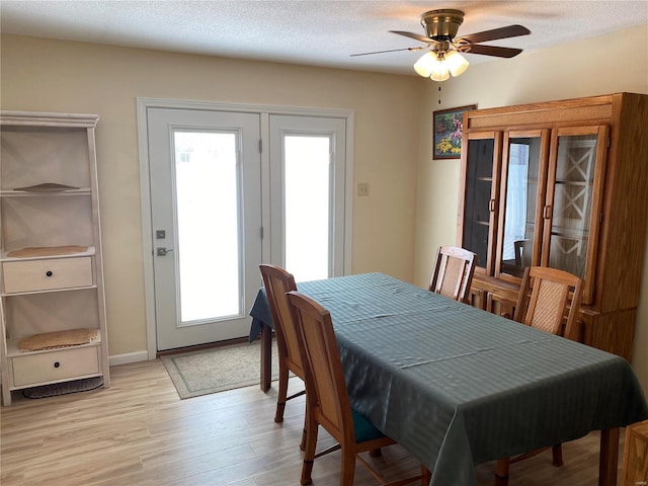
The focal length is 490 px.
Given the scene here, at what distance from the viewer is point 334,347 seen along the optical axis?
1870 mm

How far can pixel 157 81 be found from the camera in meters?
3.61

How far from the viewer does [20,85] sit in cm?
322

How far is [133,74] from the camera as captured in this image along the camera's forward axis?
3.53 m

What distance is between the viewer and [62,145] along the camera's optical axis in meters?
3.34

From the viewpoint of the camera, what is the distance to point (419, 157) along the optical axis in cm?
473

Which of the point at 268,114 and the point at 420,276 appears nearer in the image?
the point at 268,114

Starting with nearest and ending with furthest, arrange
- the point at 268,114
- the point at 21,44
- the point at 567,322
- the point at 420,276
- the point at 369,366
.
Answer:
the point at 369,366
the point at 567,322
the point at 21,44
the point at 268,114
the point at 420,276

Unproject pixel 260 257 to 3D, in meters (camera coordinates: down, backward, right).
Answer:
(0.12, -4.16, -0.53)

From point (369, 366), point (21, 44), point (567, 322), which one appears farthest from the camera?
point (21, 44)

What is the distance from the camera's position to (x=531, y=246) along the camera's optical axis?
326 cm

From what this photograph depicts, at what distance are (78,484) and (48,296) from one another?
1.52 metres

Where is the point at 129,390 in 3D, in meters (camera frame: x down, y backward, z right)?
(0.99, -3.32, -1.31)

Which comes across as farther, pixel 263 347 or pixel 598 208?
pixel 263 347

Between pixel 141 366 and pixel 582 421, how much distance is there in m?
3.01

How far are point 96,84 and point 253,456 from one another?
266 cm

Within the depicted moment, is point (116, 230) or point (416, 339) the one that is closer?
point (416, 339)

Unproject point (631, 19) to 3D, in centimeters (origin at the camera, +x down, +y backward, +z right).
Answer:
(-124, -275, 171)

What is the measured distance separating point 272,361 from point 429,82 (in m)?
2.86

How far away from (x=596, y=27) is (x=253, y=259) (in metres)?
2.88

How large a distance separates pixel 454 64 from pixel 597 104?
37.5 inches

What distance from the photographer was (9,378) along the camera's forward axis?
3.07m

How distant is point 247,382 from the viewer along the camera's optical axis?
3.45 metres
